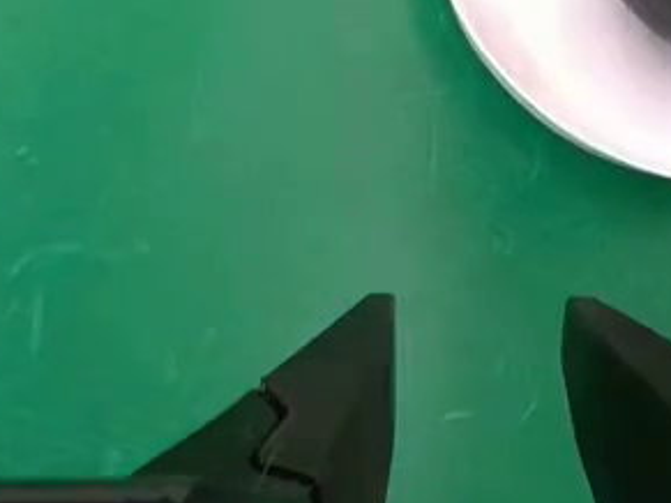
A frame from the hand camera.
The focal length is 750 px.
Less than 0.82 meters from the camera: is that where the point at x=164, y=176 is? Yes
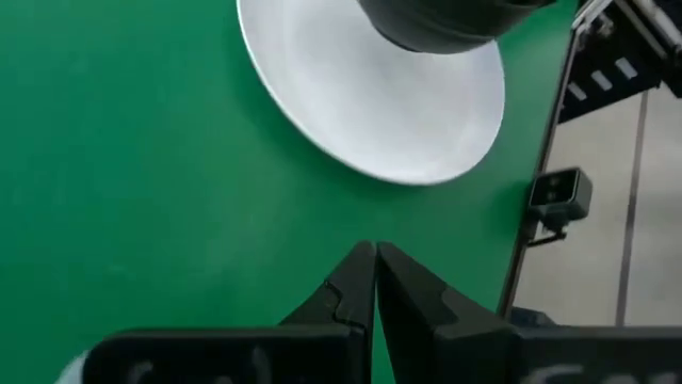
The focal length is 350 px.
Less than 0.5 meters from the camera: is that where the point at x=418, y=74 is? Yes
